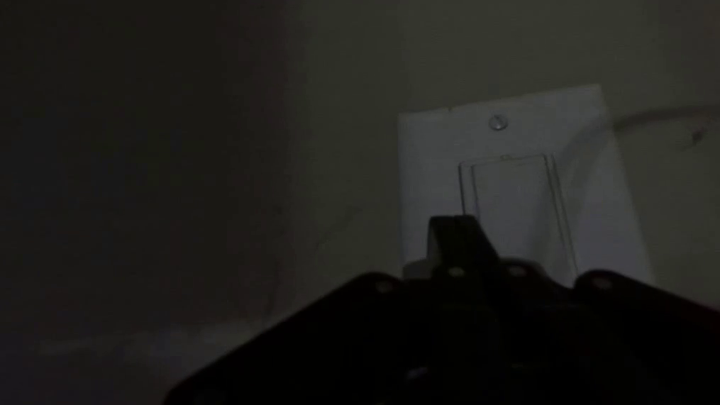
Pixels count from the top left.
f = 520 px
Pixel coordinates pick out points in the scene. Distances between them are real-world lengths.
> how far between the spot at pixel x=655, y=50 and the spot at pixel x=133, y=352
about 23.0 cm
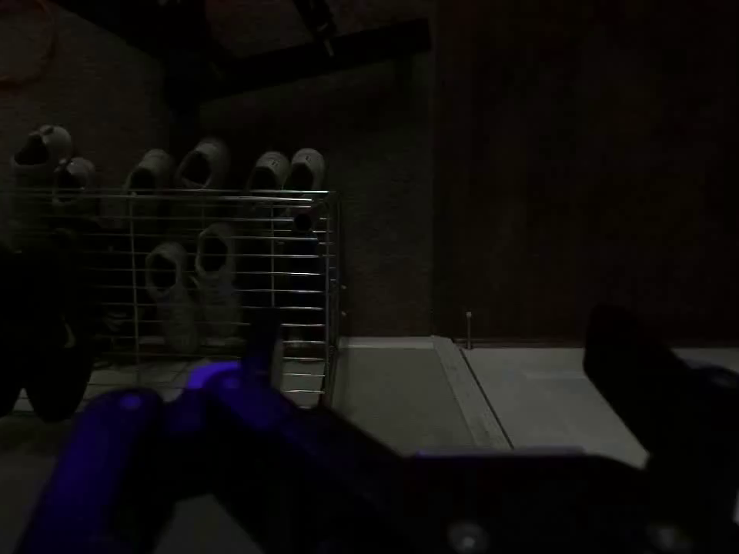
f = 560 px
> how far between the spot at pixel x=396, y=198 and the spot at pixel x=711, y=150
about 72.3 cm
